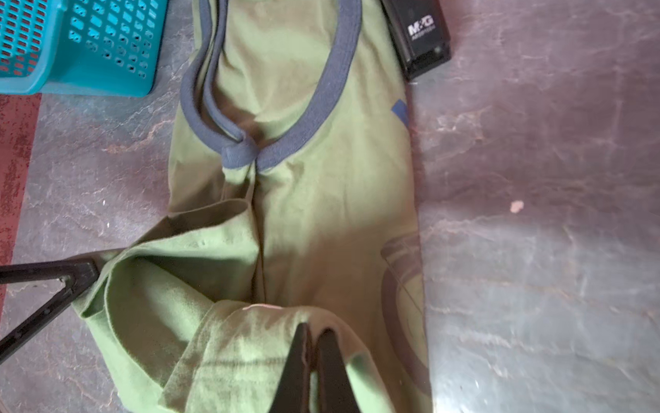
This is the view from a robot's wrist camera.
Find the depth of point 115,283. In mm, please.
167 mm
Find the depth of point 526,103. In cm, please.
16.3 cm
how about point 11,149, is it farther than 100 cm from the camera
no
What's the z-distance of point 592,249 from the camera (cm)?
15.3 cm
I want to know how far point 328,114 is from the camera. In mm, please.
193 mm
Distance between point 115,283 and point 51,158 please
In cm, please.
37.2 cm
